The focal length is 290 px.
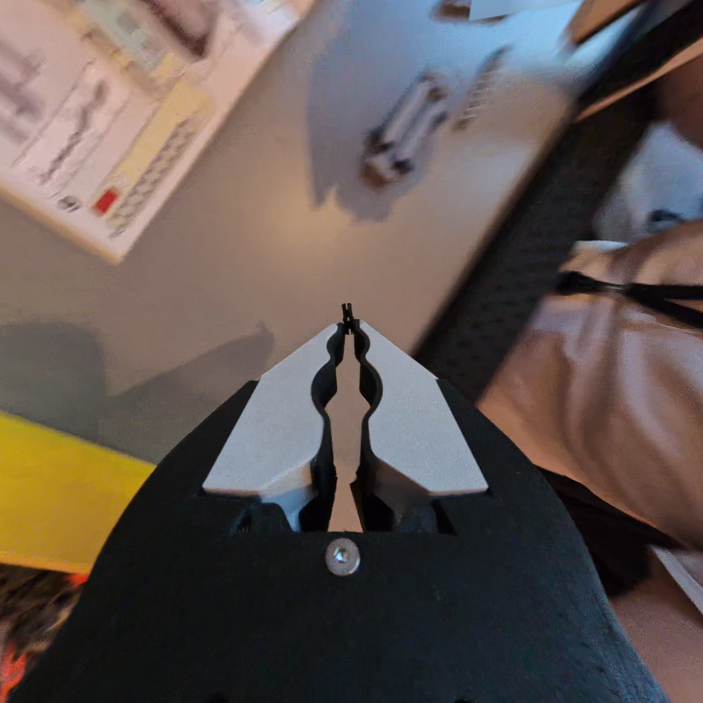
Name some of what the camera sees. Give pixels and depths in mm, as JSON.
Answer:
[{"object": "open instruction booklet", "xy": [114, 114], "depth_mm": 157}, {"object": "black dotted mat", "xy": [532, 274], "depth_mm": 297}, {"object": "grey beam assembly", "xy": [403, 133], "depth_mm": 228}, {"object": "thin perforated beam", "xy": [477, 99], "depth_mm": 244}, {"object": "small black pin", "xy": [347, 312], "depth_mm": 147}, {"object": "grey table", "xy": [235, 281], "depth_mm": 206}]

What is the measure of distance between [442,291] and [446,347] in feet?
0.178

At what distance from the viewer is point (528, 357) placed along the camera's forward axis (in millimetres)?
377

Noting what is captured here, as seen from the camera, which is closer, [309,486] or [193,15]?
[309,486]

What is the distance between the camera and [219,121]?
0.172 meters

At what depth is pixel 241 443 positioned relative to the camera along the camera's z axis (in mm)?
75

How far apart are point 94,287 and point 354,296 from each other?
0.171 m

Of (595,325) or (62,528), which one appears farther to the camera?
(595,325)

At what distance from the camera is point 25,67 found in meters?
0.141

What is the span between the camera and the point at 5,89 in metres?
0.141

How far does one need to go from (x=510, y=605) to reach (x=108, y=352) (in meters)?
0.229

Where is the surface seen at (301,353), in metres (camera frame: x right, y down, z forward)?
(-0.019, 0.001, 0.109)

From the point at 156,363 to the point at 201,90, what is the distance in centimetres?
16.4

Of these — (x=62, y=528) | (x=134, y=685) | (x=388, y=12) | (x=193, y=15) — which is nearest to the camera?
(x=134, y=685)

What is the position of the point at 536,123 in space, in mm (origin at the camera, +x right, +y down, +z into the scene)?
(175, -215, 278)

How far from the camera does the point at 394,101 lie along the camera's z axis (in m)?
0.220

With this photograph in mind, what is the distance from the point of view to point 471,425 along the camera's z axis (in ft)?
0.261

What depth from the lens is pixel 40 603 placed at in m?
0.168
